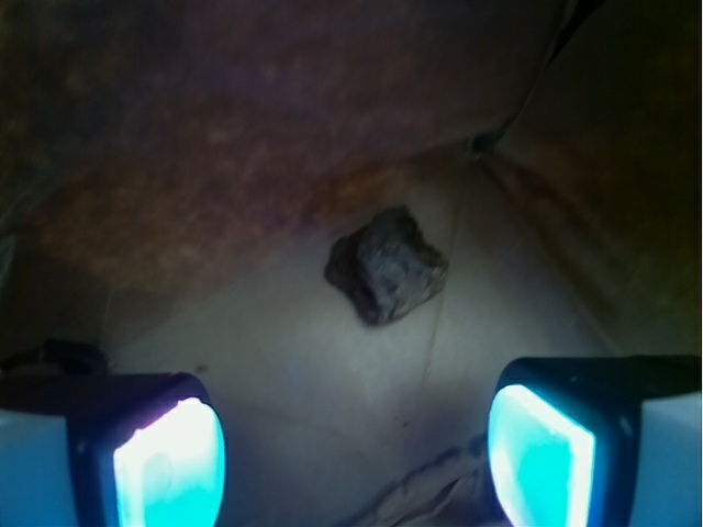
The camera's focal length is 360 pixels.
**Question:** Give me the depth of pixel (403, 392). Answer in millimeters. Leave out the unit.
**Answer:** 128

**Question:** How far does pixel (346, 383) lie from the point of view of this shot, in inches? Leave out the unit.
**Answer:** 5.0

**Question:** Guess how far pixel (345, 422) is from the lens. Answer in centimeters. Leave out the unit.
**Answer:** 12.5

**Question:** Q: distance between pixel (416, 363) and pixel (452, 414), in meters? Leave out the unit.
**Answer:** 0.021

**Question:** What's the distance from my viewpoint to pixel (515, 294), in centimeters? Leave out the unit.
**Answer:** 13.7

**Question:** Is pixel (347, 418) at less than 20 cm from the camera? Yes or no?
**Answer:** Yes.

